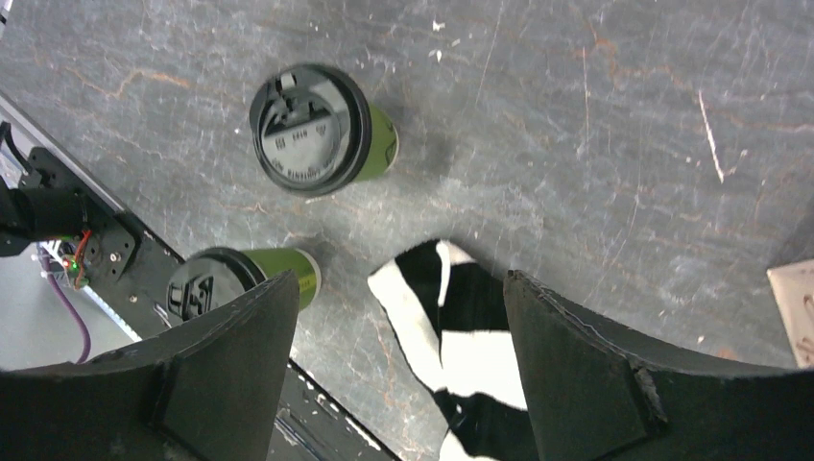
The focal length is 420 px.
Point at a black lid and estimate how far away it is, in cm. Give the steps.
Position in the image: (309, 112)
Endpoints: (299, 66), (324, 193)
Size in pixels = sqrt((324 - 299)^2 + (193 - 66)^2) = 129 px
Actual size: about 8.3 cm
Depth = focal length * actual size / size in pixels = 420 * 8.3 / 129 = 27.0 cm
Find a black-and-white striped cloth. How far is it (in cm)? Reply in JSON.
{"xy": [439, 295], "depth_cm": 34.4}
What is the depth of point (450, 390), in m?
0.347
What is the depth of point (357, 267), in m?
0.404
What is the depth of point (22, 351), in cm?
57.0
